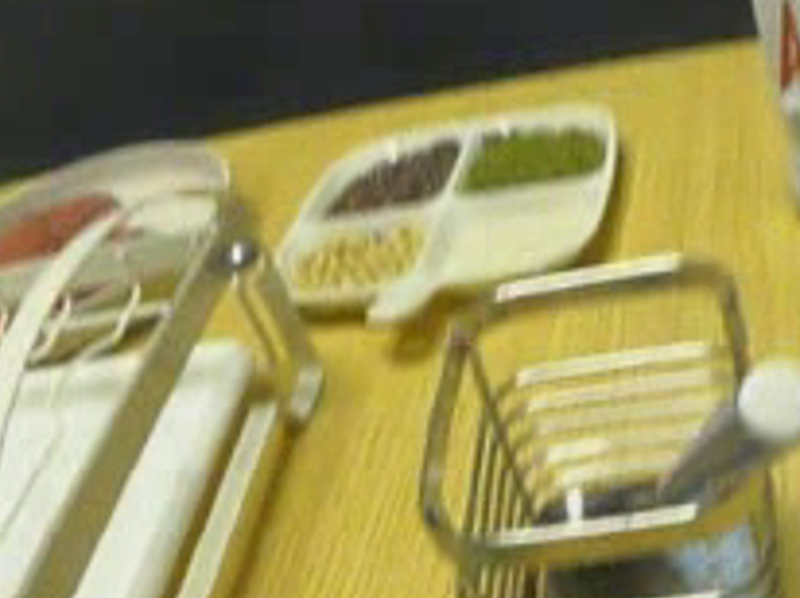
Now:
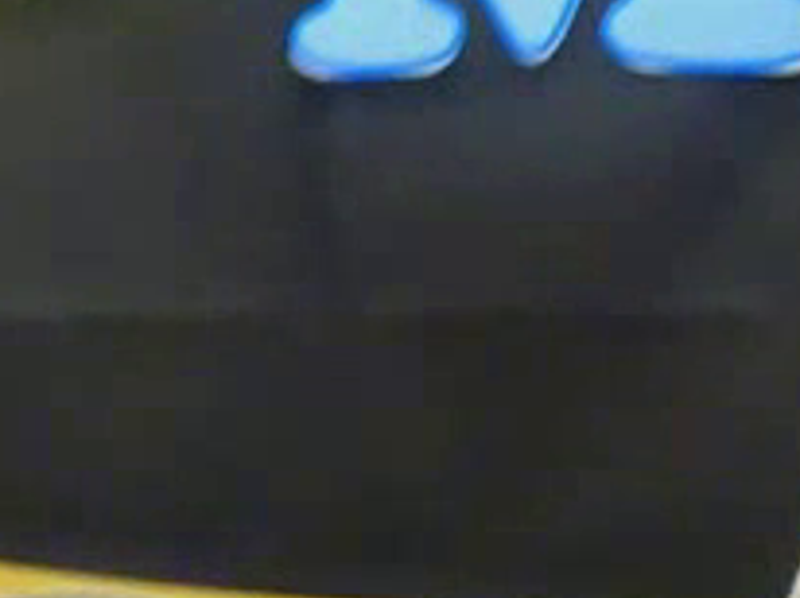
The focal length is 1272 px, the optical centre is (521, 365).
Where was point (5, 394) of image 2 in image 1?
[13, 23]
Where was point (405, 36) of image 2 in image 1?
out of view
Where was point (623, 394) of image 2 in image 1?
out of view
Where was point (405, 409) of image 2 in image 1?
out of view
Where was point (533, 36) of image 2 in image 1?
out of view
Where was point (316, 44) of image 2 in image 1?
out of view
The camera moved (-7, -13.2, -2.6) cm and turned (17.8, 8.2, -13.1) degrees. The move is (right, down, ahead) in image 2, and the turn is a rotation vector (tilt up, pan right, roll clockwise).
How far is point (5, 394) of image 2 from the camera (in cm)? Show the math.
Match in image 1: (13, 23)
Lens distortion: too large to triangulate
Estimated depth ≈ 85.5 cm
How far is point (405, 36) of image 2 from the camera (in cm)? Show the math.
Match in image 1: out of view, so can't triangulate
Estimated depth ≈ 77.8 cm
